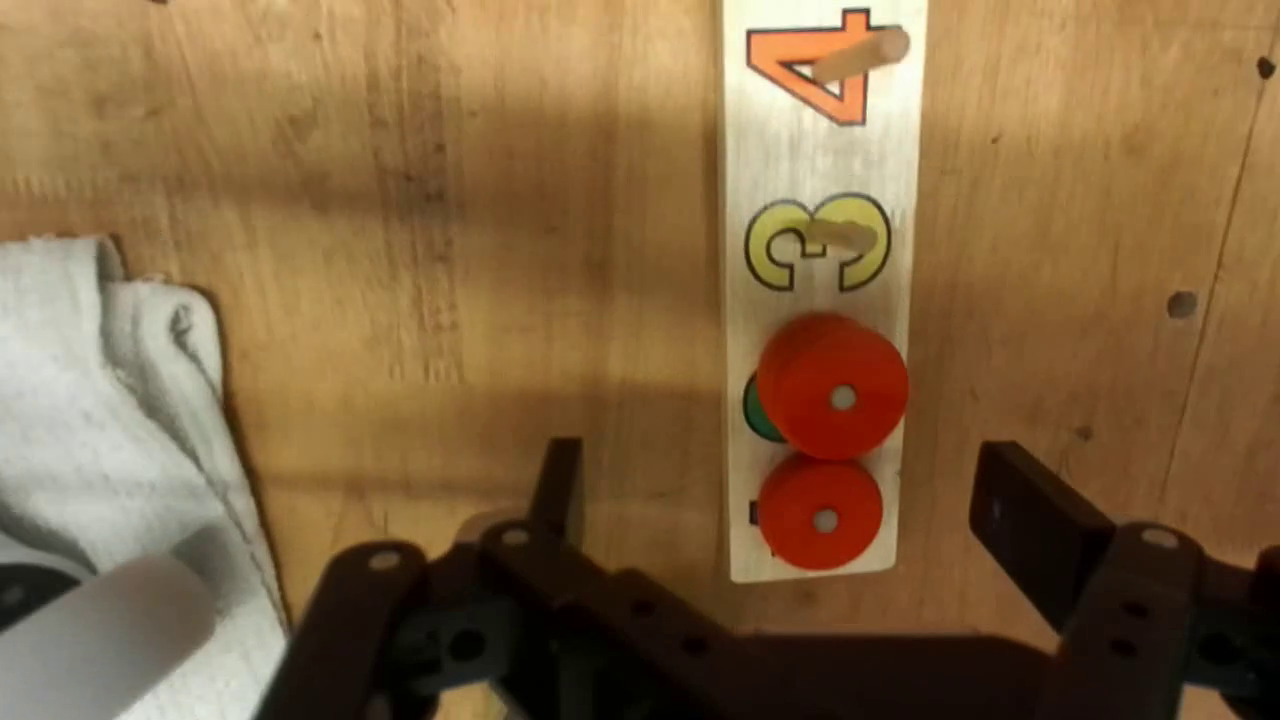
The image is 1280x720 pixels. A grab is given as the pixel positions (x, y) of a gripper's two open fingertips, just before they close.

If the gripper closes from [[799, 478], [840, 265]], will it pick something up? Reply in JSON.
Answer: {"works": true}

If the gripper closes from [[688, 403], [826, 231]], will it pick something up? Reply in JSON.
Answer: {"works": false, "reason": "slips"}

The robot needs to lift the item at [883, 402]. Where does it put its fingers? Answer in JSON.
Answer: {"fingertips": [[749, 453], [895, 297]]}

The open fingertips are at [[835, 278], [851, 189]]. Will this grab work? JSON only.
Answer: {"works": true}

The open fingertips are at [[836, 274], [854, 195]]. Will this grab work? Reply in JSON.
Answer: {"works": true}

